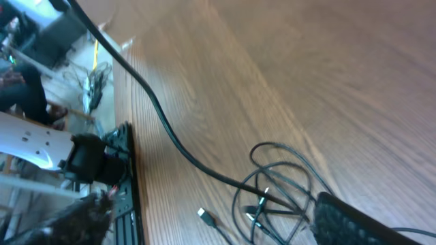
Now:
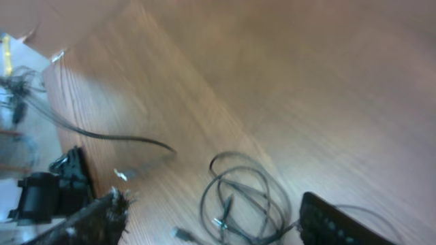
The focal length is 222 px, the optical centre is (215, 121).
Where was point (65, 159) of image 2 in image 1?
[116, 132]
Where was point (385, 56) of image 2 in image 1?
out of view
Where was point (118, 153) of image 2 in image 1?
[161, 132]
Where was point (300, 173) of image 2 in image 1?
[361, 178]
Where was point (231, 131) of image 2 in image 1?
[280, 121]
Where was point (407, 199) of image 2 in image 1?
out of view
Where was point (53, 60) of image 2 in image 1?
[123, 47]
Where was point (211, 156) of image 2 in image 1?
[253, 144]
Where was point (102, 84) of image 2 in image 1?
[159, 69]
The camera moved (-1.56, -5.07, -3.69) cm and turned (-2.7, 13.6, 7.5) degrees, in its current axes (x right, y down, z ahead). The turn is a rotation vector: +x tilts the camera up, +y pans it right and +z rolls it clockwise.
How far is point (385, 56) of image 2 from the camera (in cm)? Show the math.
In image 1: out of view, so can't triangulate
Depth: about 44.0 cm
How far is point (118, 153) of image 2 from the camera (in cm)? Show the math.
In image 1: (161, 132)
Lens distortion: small
Corrected for the turn = (161, 132) rotated by (2.7, -13.6, -7.5) degrees = (102, 133)
Parallax in y = 133 - 153 = -20 px
Pixels from centre = 133 - 121 = 12 px
Depth = (focal length * move down - pixels from centre * move ahead) / parallax = (222 * (-5.07) - 12 * (-3.69)) / (-20) = (-1125.54 - (-44.28)) / (-20) = -1081.26 / (-20) = 54.1 cm
